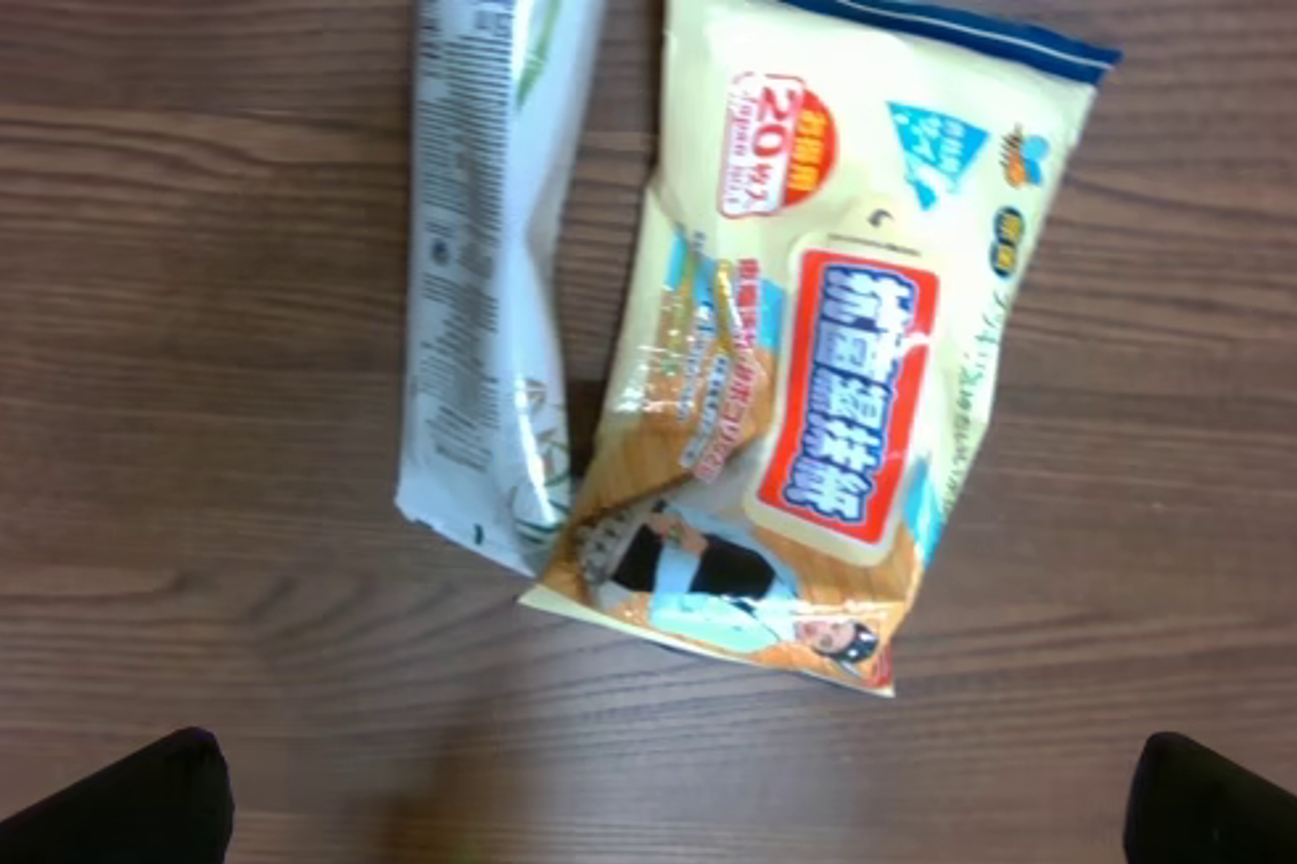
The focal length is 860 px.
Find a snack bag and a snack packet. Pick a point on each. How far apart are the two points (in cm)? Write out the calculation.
Snack bag: pixel (875, 117), depth ≈ 23.7 cm
Snack packet: pixel (505, 54), depth ≈ 20.9 cm
Offset in the image plane ≈ 9.7 cm
Depth offset = 23.7 - 20.9 = 2.8 cm
Total distance = √(offset in the image plane² + depth offset²) = √(9.7² + 2.8²) = 10.1 cm
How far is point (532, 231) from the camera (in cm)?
23.1
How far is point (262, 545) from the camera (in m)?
0.320
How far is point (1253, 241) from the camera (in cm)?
28.3
